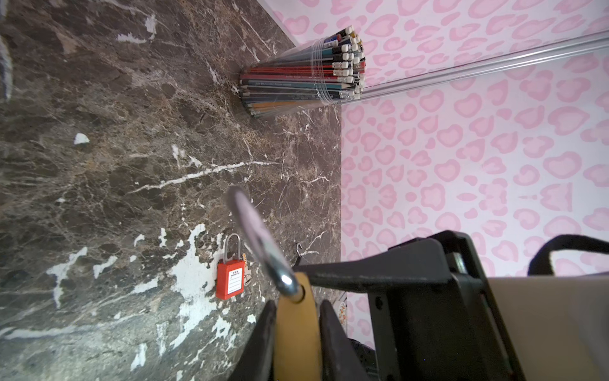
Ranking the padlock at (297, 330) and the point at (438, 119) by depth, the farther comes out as the point at (438, 119).
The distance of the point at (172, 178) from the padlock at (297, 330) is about 0.24 m.
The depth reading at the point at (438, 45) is 0.58 m.
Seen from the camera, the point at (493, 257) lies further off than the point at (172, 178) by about 0.41 m.
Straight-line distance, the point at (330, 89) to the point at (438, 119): 0.63 m.
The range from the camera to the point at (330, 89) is 0.30 m.
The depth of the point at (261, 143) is 0.41 m.
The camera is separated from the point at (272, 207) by 0.44 m.
